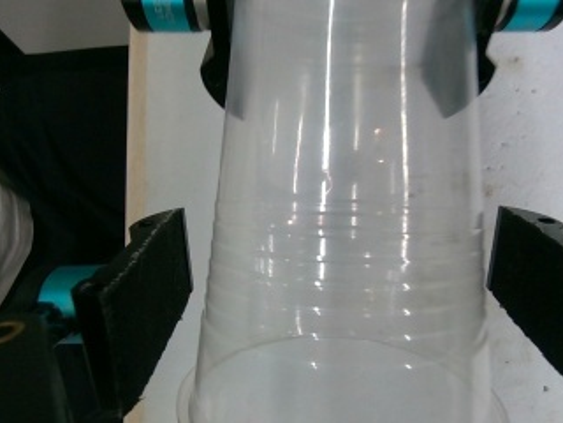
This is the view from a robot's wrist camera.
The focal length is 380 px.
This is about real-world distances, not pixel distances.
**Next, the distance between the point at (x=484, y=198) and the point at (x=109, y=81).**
0.338 metres.

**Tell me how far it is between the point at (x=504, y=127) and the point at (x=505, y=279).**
0.142 metres.

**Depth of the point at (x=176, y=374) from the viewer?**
0.195 metres.

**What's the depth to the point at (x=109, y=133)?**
0.357 metres.

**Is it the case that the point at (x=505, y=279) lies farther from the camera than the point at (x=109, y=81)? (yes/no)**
No.

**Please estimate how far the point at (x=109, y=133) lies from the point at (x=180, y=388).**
0.253 metres.

